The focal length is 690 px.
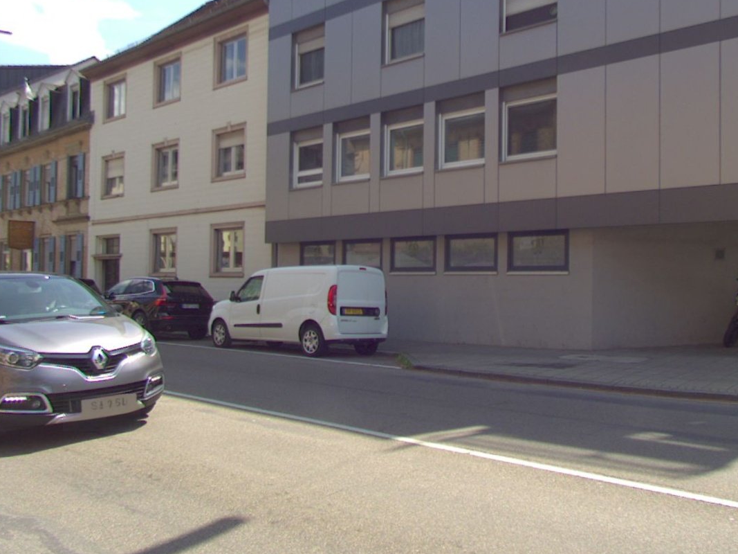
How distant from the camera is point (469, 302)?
15.8 metres

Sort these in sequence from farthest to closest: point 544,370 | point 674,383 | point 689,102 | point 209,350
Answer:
point 209,350
point 689,102
point 544,370
point 674,383

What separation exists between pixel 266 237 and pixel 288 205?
1.63 m

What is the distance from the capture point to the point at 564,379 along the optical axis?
9.98 meters

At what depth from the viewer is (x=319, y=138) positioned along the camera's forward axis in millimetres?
18933

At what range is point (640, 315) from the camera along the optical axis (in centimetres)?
1374

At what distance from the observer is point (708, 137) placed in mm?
11698

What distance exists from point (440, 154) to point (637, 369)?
23.5 feet

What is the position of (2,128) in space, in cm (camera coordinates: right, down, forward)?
(-1875, -742, 3618)

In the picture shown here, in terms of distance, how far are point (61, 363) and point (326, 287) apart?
24.7 ft

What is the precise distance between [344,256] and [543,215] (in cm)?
636

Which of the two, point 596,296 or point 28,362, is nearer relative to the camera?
point 28,362

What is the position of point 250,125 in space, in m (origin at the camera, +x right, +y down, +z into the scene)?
(-3.68, -4.57, 21.54)

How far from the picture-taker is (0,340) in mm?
6579

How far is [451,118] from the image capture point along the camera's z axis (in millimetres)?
15877

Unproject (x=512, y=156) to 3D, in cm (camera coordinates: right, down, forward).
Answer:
(310, -254, 1471)

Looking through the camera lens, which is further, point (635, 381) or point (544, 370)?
point (544, 370)

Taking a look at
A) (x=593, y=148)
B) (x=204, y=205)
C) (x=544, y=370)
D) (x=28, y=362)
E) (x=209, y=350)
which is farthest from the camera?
(x=204, y=205)

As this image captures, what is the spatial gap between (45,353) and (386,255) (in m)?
11.8

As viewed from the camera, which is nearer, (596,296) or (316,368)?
(316,368)

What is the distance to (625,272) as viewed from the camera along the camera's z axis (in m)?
13.7

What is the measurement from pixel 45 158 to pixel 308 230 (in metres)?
19.4

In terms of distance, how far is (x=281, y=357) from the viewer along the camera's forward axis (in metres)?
14.5
